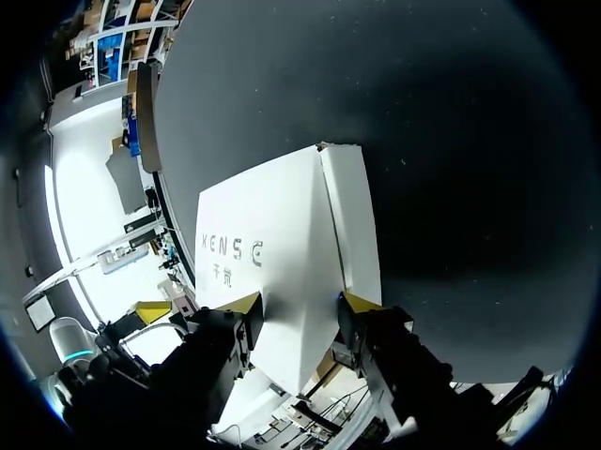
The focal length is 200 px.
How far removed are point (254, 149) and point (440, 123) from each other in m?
0.16

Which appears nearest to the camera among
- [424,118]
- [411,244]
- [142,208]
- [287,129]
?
[424,118]

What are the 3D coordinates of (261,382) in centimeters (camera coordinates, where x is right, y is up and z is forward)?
(-94.0, -359.6, 338.4)

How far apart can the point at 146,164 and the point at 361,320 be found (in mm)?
1784

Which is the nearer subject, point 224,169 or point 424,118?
point 424,118

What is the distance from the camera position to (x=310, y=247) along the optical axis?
10.0 centimetres

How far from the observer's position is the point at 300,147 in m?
0.15

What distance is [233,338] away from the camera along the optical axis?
2.61 inches

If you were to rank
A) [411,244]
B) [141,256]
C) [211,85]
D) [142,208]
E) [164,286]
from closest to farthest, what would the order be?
1. [411,244]
2. [211,85]
3. [141,256]
4. [142,208]
5. [164,286]

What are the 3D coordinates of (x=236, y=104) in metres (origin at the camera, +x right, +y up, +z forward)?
(-0.073, 0.133, 0.178)

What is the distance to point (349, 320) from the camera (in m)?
0.09

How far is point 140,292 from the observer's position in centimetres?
228.0

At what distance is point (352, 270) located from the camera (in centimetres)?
11.0

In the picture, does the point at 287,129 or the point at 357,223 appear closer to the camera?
the point at 357,223

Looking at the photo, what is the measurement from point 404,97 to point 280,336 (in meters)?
0.16

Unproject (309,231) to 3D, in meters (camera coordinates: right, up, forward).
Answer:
(0.003, -0.003, 0.100)

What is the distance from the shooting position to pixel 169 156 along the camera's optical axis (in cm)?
45.4

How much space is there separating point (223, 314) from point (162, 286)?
11.277ft

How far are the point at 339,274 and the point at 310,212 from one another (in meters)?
0.04

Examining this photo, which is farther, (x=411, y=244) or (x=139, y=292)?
(x=139, y=292)

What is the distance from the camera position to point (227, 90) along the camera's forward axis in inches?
7.06

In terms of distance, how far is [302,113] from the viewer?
13.2cm

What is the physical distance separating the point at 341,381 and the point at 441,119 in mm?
2506
